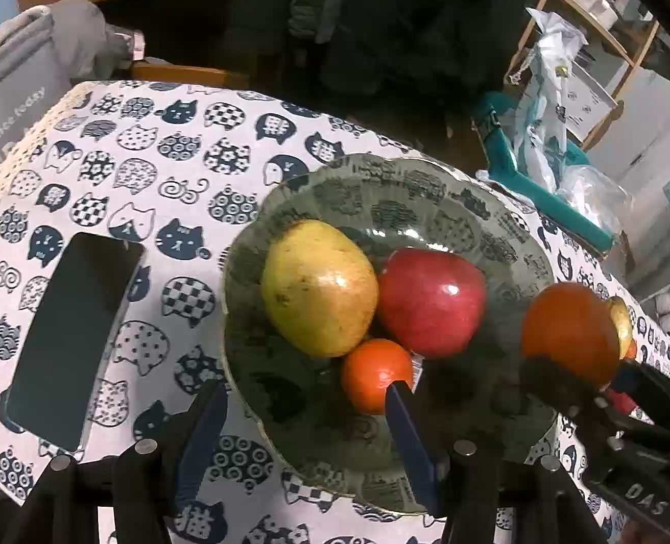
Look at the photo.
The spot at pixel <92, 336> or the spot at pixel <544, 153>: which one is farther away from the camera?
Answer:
The spot at pixel <544, 153>.
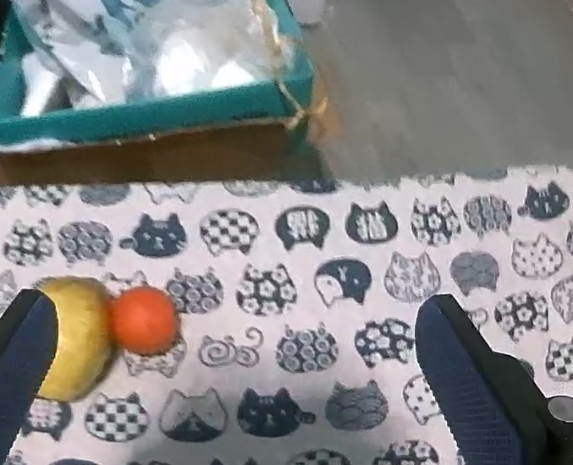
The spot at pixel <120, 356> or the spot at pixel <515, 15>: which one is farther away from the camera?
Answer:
The spot at pixel <515, 15>.
